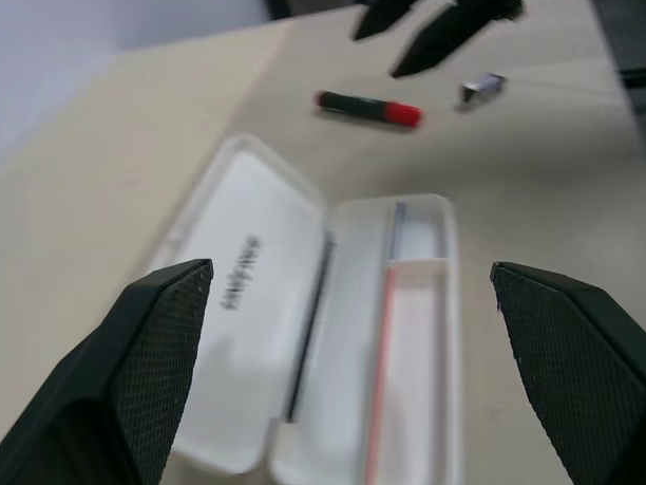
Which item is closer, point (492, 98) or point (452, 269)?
point (452, 269)

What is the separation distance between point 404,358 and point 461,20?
22.0 cm

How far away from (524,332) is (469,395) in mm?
134

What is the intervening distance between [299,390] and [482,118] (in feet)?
0.925

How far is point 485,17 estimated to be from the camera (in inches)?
10.56

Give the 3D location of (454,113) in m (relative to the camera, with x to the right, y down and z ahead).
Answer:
(0.122, -0.120, 0.386)

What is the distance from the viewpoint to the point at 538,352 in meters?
0.083

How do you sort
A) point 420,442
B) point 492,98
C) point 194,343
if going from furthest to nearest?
point 492,98, point 420,442, point 194,343

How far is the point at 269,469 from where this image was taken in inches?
8.12

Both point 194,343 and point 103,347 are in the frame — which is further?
point 194,343

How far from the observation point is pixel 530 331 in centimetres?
8.6

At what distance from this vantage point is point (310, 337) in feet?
0.828

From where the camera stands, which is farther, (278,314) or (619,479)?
(278,314)

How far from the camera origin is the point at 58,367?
6.1 centimetres

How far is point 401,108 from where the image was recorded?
15.36 inches

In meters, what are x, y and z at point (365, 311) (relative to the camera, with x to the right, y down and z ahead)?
(0.026, 0.042, 0.254)

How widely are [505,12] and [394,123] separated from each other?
14.4 cm

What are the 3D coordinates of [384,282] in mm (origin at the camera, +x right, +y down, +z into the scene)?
(39, 25, 265)

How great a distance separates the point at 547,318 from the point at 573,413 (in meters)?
0.017

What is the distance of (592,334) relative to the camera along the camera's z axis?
0.066 m

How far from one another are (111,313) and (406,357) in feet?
0.602

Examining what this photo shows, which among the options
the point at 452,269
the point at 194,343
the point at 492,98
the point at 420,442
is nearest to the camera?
the point at 194,343

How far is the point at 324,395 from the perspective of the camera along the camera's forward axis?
0.224 meters
